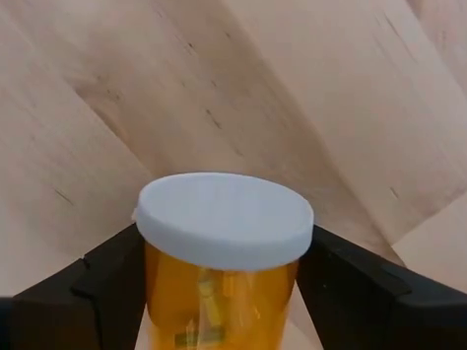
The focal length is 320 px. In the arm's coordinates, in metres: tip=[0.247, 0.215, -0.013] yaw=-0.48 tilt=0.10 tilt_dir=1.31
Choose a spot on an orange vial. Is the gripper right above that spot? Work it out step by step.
Orange vial: pixel (218, 287)
Spot straight below the gripper: (225, 227)
Error right in the image ≈ -0.004 m
Error up in the image ≈ 0.001 m
Image right, in the arm's axes = (cos(yaw), sin(yaw)) = (cos(-0.48), sin(-0.48)) = (0.887, -0.462)
Image up, in the arm's axes = (-sin(yaw), cos(yaw)) = (0.462, 0.887)
Move = error right · image right + error up · image up = -0.004 · (0.887, -0.462) + 0.001 · (0.462, 0.887) = (-0.003, 0.003) m
Target = tip + move = (0.247, 0.215) + (-0.003, 0.003) = (0.244, 0.218) m
Distance to move = √((-0.003)² + 0.003²) = 0.004 m
Lined up (within 0.02 m)? 0.004 < 0.02, so yes
